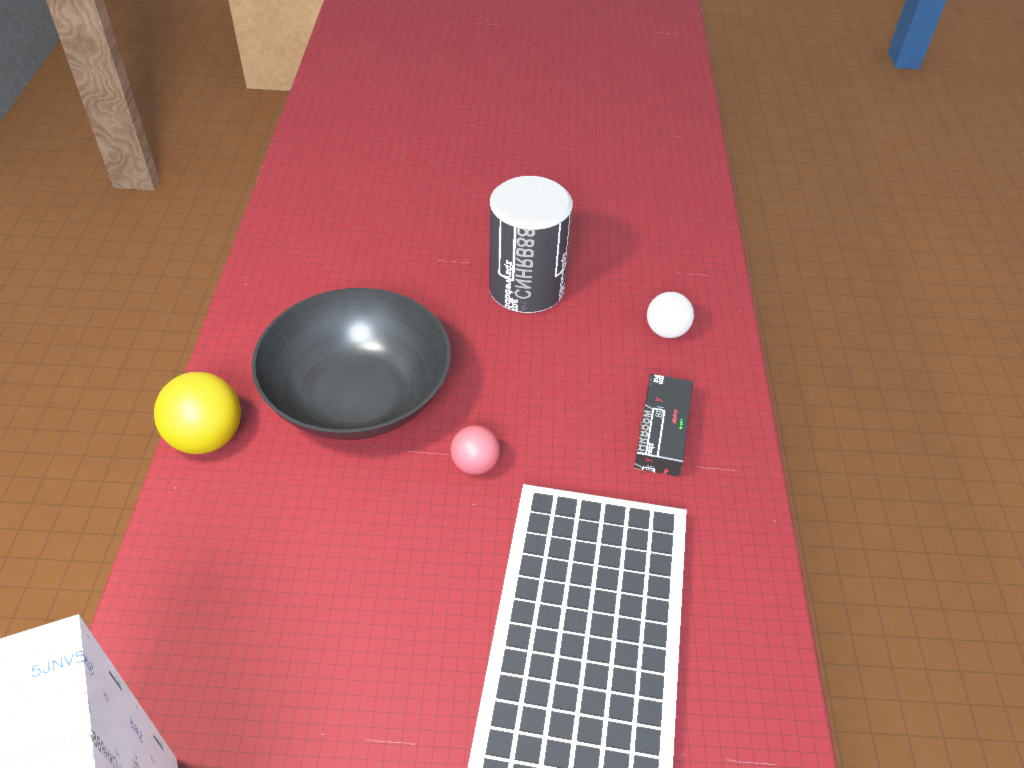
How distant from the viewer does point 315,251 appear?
37.02 inches

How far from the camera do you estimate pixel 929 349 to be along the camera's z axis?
68.63 inches

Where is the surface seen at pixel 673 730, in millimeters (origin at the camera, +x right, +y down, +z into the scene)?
(107, 229, 618)

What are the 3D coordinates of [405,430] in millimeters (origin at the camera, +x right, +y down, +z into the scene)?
(-91, 40, 793)

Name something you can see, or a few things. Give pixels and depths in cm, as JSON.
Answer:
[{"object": "ball", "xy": [475, 450], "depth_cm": 73.7}, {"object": "box", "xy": [664, 425], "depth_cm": 77.6}]

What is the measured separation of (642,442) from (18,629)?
102.9 cm

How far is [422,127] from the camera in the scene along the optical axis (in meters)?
1.089

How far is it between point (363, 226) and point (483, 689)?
0.518m

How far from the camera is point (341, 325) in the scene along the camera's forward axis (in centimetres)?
83.9

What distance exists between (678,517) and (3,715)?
1.552ft

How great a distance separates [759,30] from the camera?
2516mm

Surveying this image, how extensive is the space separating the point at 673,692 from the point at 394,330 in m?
0.393

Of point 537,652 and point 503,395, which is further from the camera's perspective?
point 503,395

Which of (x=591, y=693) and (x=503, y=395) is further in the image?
(x=503, y=395)

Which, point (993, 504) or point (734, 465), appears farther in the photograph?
point (993, 504)

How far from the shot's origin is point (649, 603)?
0.674 meters

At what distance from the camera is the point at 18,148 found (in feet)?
6.801

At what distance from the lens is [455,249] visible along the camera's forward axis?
37.34 inches
